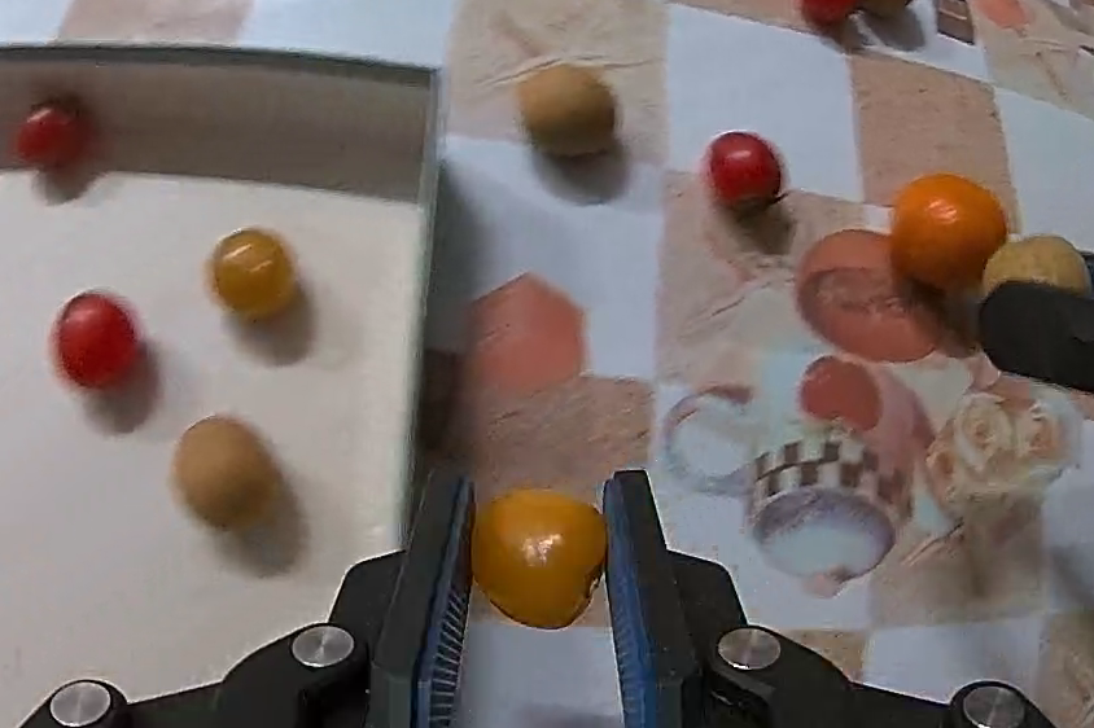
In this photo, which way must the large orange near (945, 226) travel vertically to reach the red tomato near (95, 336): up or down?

down

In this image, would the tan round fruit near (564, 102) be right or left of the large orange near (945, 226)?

left

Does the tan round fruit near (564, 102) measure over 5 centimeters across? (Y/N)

N

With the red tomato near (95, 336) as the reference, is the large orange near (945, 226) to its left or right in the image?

right

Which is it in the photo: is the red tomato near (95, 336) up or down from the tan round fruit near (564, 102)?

down

